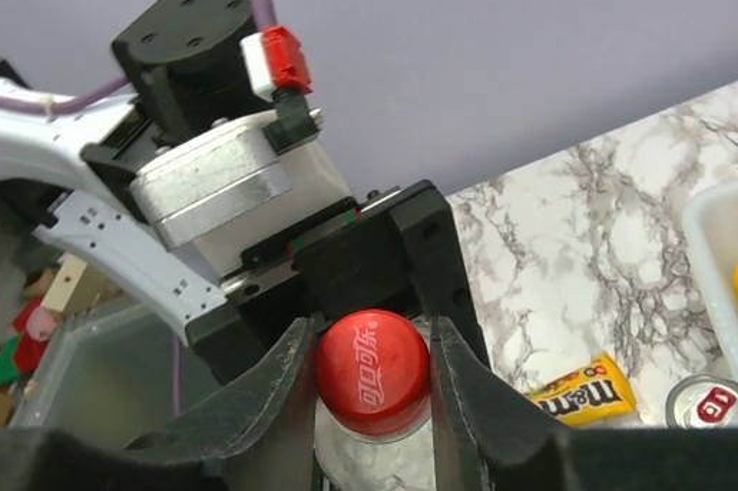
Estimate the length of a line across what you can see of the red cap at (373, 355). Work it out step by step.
Real span ≈ 2.9 cm
Edges: (373, 309), (373, 434)
Apparent span = 434 - 309 = 125 px
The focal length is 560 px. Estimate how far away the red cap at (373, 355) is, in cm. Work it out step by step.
Depth = focal length × real span / apparent span = 560 × 2.9 / 125 = 13.0 cm
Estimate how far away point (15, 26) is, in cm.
64.6
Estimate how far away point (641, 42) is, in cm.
71.5
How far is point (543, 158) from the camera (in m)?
0.781
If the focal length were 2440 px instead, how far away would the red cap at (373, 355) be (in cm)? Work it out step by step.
Depth = focal length × real span / apparent span = 2440 × 2.9 / 125 = 56.6 cm
